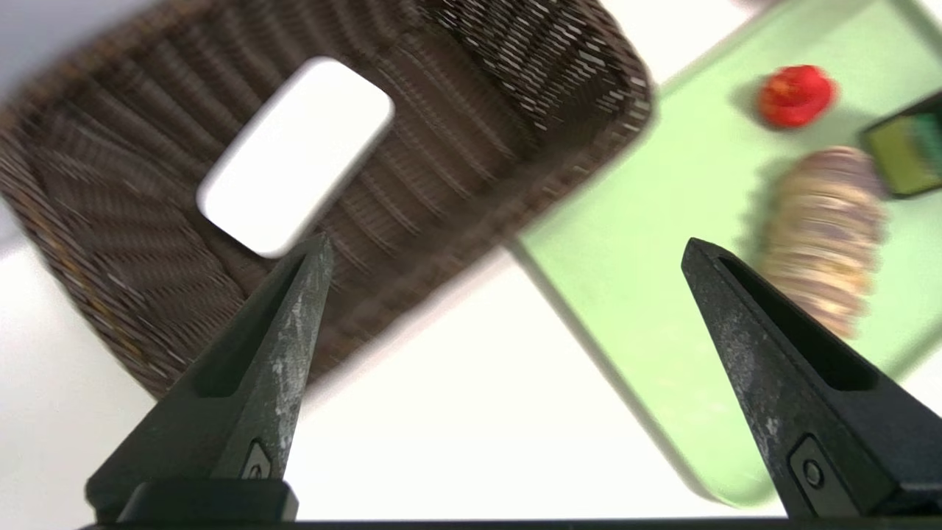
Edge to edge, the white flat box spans 7 cm.
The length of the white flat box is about 13 cm.
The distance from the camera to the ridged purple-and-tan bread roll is 31 cm.
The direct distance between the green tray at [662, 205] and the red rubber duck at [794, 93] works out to 12 cm.
